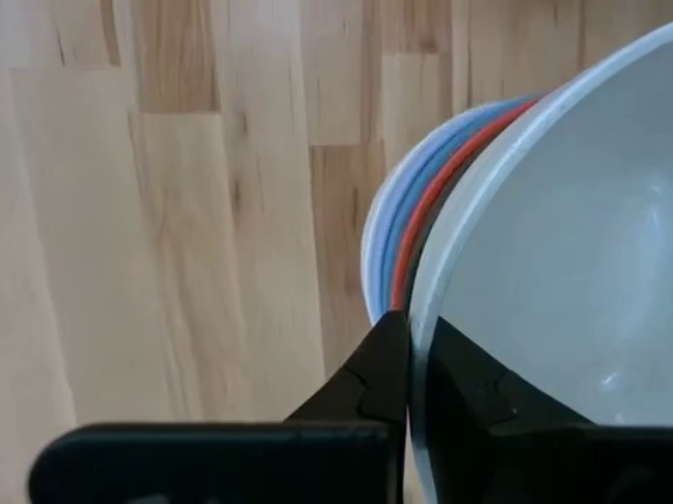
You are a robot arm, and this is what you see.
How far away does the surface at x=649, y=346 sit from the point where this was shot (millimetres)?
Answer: approx. 132 millimetres
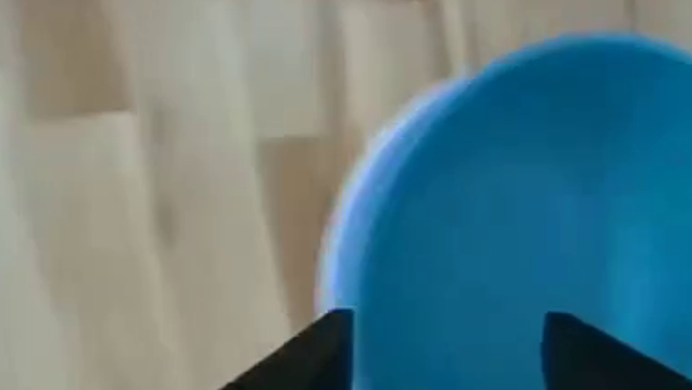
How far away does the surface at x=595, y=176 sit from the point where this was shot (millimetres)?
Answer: approx. 204 millimetres
